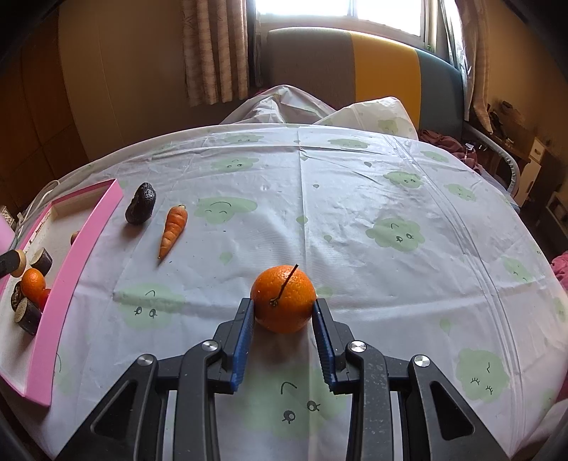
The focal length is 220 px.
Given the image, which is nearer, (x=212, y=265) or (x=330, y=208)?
(x=212, y=265)

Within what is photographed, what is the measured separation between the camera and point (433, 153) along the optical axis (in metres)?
0.335

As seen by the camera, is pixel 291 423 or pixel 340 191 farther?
pixel 340 191

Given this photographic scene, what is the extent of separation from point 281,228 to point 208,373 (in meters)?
0.148

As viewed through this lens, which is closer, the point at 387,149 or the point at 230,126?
the point at 387,149

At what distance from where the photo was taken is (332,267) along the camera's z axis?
0.166 meters

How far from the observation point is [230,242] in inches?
7.36

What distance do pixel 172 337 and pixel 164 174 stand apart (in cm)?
25.4

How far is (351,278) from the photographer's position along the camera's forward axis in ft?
0.521

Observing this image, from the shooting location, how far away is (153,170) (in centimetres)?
29.3

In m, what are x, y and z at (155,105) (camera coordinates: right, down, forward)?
(-0.753, -0.845, 0.923)

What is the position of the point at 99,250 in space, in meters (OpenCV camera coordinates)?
(-0.209, 0.003, 0.184)

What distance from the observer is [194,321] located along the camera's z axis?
0.447ft

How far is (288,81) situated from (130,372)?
1.034 m

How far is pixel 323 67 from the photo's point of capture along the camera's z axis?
2.301 feet

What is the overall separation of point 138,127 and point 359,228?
1.488 m

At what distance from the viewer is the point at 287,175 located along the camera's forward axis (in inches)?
10.24

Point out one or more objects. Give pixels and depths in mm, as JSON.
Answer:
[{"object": "dark wrinkled fruit", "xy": [140, 207], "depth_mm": 195}, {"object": "carrot", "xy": [173, 231], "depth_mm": 185}]
